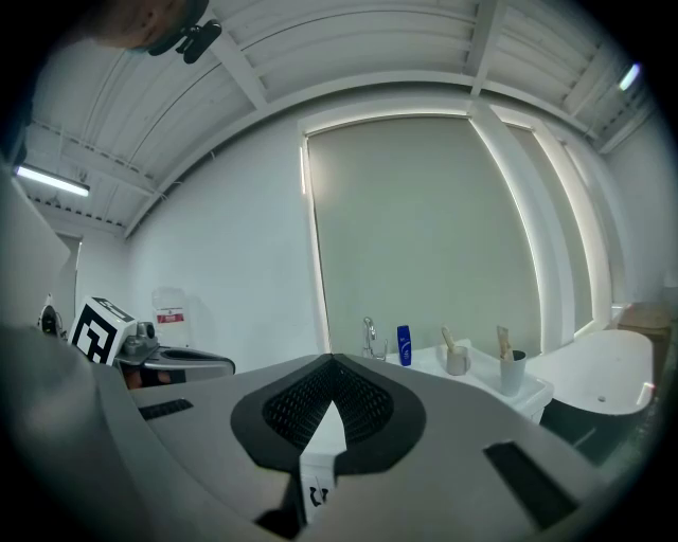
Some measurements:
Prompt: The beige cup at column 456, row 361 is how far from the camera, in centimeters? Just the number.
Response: 46.3

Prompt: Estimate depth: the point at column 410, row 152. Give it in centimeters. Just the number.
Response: 93.8

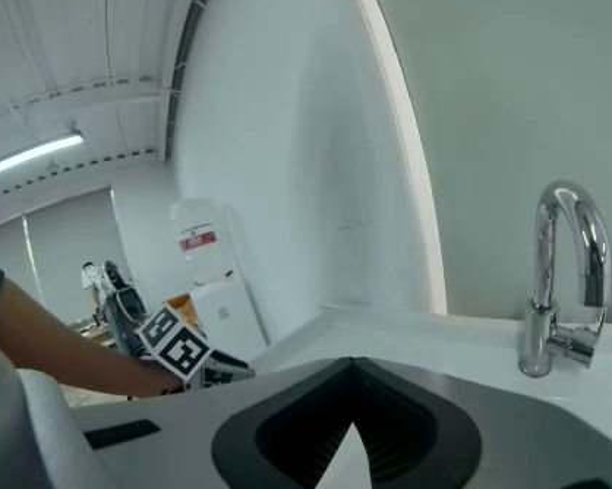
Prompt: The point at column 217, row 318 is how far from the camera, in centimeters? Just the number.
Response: 119.8

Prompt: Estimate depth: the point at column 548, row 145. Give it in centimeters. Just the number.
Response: 22.3

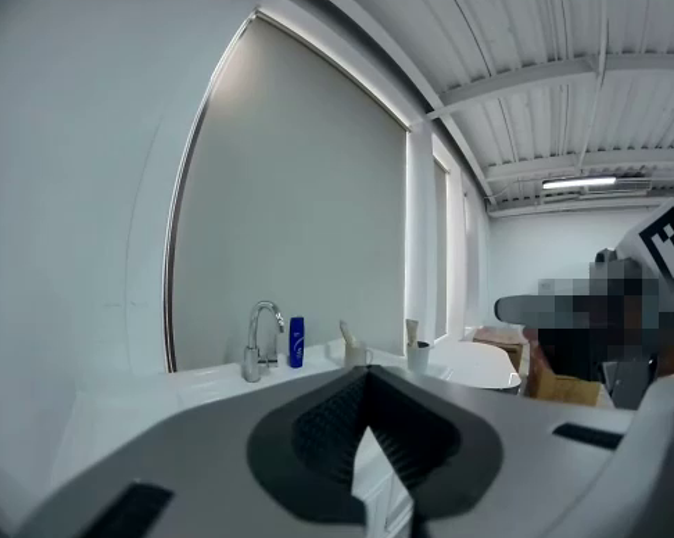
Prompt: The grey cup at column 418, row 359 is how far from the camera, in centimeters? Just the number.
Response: 61.9

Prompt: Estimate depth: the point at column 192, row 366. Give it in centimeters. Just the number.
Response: 63.7

